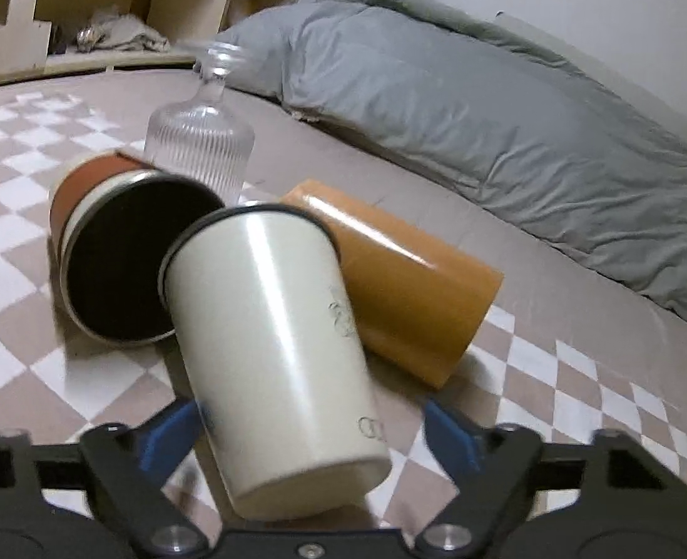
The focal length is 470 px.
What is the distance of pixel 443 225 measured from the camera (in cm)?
69.6

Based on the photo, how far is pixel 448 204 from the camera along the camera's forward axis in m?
0.79

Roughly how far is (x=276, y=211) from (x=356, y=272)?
5.2 centimetres

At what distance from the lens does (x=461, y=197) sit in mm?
858

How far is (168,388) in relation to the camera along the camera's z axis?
18.9 cm

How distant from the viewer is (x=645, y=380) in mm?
512

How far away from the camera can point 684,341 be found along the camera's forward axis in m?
0.68

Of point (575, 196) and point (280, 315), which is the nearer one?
point (280, 315)

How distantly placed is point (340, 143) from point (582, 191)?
48.2cm

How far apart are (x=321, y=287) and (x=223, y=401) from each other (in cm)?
5.4

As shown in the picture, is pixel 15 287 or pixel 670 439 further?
pixel 670 439

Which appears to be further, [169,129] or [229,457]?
[169,129]

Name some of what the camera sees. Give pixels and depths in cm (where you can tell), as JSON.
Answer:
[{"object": "clear ribbed glass", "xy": [199, 143]}, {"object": "plain cream cup", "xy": [274, 349], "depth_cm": 14.6}, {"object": "orange cup", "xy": [406, 287], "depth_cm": 21.1}]

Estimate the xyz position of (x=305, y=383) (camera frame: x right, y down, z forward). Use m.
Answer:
(-0.012, 0.032, 0.140)

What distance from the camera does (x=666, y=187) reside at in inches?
33.14

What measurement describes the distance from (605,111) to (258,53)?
2.613 feet

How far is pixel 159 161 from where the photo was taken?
263mm

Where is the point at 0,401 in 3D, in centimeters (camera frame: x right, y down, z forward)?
(-13.8, 4.9, 14.6)
